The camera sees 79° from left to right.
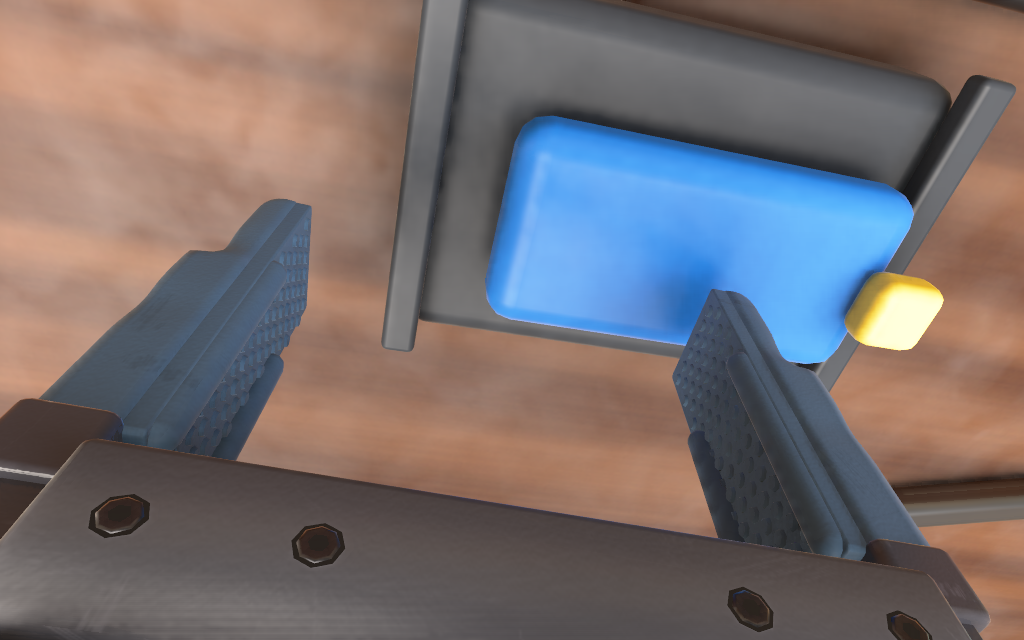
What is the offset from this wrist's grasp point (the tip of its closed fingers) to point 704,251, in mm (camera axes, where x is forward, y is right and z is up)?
(6, 50, 12)

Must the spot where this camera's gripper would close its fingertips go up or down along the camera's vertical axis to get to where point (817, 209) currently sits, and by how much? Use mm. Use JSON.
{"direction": "up", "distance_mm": 22}

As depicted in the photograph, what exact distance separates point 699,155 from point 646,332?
0.049m

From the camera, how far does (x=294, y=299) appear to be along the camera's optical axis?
14.1cm

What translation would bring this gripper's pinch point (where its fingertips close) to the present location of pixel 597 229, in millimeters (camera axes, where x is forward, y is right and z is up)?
(1, 22, 17)

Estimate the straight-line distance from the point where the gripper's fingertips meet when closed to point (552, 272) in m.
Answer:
0.015

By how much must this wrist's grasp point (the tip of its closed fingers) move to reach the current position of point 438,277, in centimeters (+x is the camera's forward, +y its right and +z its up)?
(3.2, -2.0, 0.7)

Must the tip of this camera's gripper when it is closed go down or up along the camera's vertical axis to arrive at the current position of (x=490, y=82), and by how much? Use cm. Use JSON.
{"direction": "up", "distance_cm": 5.4}

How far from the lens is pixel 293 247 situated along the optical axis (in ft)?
0.431

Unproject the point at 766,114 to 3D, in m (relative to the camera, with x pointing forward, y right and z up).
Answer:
(0.164, 0.067, 0.054)

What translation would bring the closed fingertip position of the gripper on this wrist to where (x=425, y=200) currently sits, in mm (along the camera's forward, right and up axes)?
(10, -21, 26)

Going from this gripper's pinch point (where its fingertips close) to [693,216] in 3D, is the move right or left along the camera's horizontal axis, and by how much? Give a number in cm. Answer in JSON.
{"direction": "right", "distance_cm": 4.6}

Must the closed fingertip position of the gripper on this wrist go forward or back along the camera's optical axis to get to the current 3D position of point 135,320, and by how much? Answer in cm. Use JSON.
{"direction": "back", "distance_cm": 5.9}

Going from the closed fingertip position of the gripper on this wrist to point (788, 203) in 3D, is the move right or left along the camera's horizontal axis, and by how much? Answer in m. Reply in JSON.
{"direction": "right", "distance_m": 0.069}

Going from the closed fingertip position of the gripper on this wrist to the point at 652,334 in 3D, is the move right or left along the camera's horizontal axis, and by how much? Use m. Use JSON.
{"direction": "right", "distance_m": 0.040}

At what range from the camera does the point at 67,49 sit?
0.176 meters

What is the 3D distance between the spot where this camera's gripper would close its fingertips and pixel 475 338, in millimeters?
86

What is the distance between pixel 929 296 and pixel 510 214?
10.7 centimetres

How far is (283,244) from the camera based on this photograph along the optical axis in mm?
124

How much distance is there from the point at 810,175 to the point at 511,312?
83 millimetres
